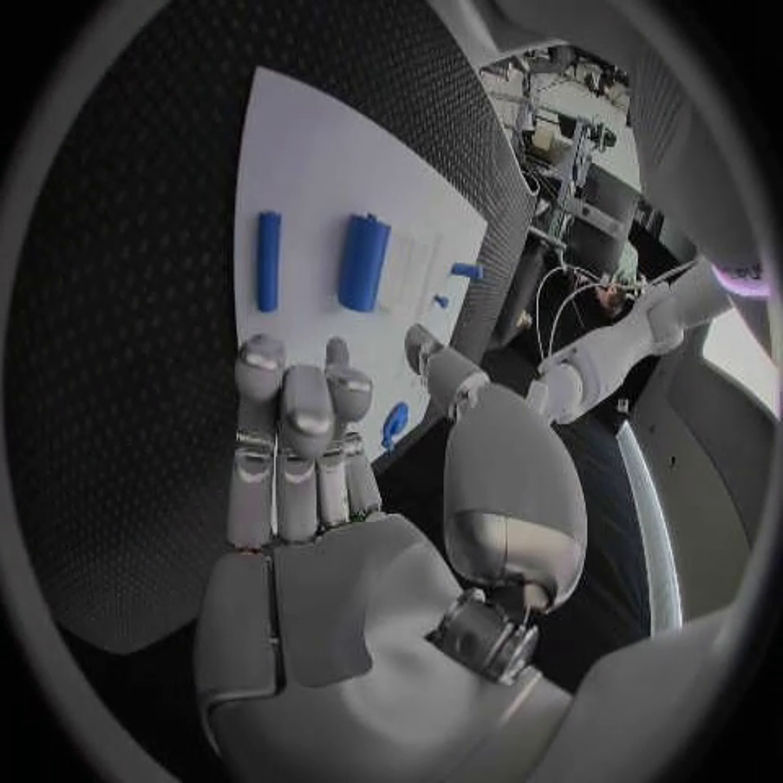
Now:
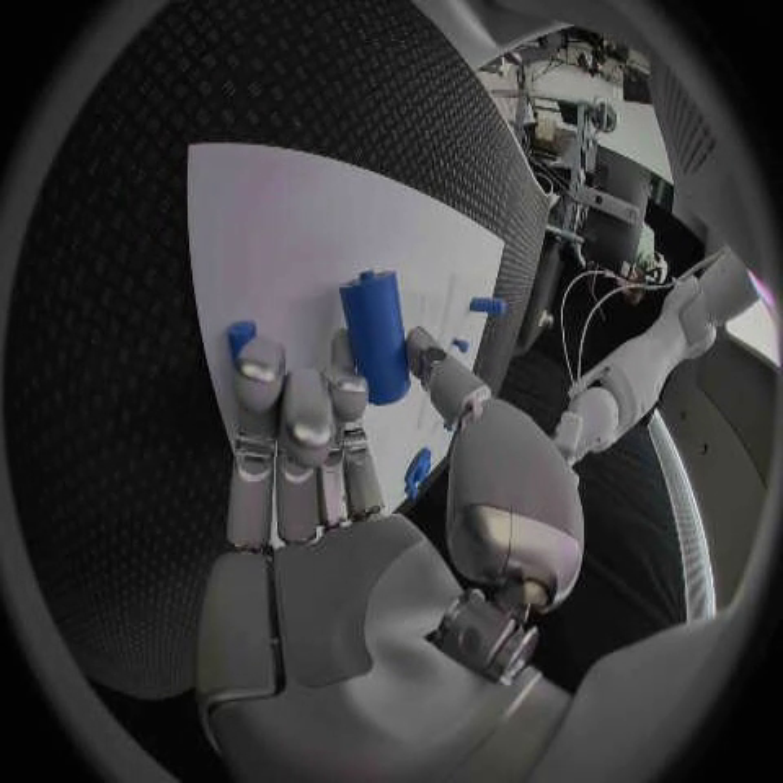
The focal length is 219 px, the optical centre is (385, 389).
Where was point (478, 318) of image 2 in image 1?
[459, 281]
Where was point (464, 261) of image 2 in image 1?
[449, 227]
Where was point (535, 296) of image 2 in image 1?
[515, 293]
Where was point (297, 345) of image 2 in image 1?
[306, 251]
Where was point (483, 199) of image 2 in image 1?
[471, 179]
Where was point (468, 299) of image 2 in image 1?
[451, 262]
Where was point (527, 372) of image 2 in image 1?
[503, 368]
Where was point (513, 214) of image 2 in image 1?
[498, 201]
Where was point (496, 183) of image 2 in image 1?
[485, 169]
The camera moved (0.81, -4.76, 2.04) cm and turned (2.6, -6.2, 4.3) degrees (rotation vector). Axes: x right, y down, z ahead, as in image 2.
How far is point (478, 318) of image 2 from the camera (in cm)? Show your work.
Match in image 1: (459, 281)
Lens distortion: too large to triangulate
Depth by eye ≈ 32.7 cm
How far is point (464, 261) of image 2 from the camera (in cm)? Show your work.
Match in image 1: (449, 227)
Lens distortion: too large to triangulate
Depth by eye ≈ 23.1 cm
